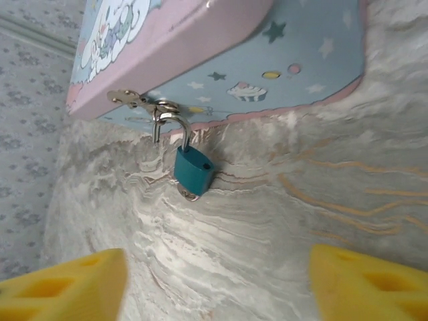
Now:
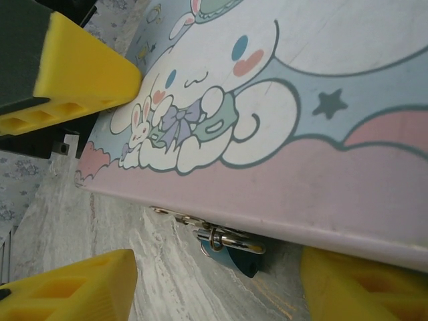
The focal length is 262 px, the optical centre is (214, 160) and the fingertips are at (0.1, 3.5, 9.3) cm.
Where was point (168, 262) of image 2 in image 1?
[172, 228]
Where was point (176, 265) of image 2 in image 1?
[178, 224]
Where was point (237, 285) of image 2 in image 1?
[226, 195]
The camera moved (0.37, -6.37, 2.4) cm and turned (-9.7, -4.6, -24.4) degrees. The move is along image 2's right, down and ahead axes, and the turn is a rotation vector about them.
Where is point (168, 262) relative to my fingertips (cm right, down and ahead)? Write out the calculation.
Match in image 1: (172, 228)
Lens distortion: small
Without the rotation = (172, 228) rotated by (9.7, 4.6, 24.4) degrees = (179, 165)
Disparity in y = 165 - 262 = -97 px
Pixels from centre = 165 - 160 = 5 px
Depth = (focal length * move down - pixels from centre * move ahead) / disparity = (262 * (-6.37) - 5 * 2.4) / (-97) = (-1668.94 - 12) / (-97) = -1680.94 / (-97) = 17.3 cm
Right of the camera = (x - centre x) * depth / focal length = (168 - 214) * 17.3 / 262 = -3.0 cm
Down from the camera = (y - centre y) * depth / focal length = (262 - 160) * 17.3 / 262 = 6.7 cm
From the fingertips = (right, down, depth) - fingertips = (-3.0, 6.7, 17.3) - (0.1, 3.5, 9.3) = (-3.1, 3.2, 8.0) cm
Between the fingers? no
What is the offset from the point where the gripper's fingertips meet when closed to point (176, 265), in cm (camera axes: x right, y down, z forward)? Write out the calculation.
Match in image 1: (178, 224)
Lens distortion: small
Without the rotation = (178, 224) rotated by (9.7, 4.6, 24.4) degrees = (186, 164)
Disparity in y = 164 - 265 = -101 px
Pixels from centre = 164 - 160 = 4 px
Depth = (focal length * move down - pixels from centre * move ahead) / disparity = (262 * (-6.37) - 4 * 2.4) / (-101) = (-1668.94 - 9.6) / (-101) = -1678.54 / (-101) = 16.6 cm
Right of the camera = (x - centre x) * depth / focal length = (176 - 214) * 16.6 / 262 = -2.4 cm
Down from the camera = (y - centre y) * depth / focal length = (265 - 160) * 16.6 / 262 = 6.7 cm
From the fingertips = (right, down, depth) - fingertips = (-2.4, 6.7, 16.6) - (0.1, 3.5, 9.3) = (-2.5, 3.2, 7.3) cm
Between the fingers? no
